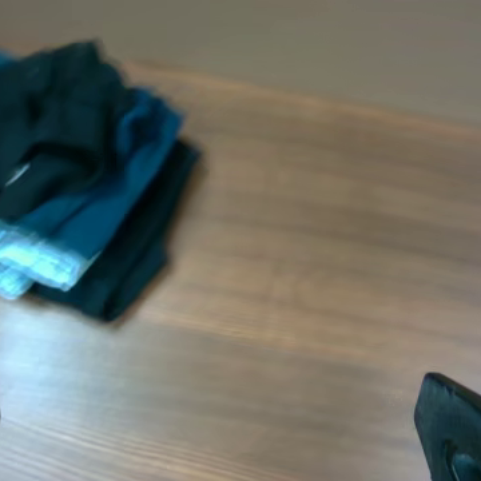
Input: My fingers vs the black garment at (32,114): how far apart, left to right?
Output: 18.0 cm to the left
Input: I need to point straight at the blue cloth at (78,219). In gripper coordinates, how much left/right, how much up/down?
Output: 13.4 cm to the left, then 10.2 cm down
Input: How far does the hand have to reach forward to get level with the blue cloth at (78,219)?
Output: approximately 33.2 cm
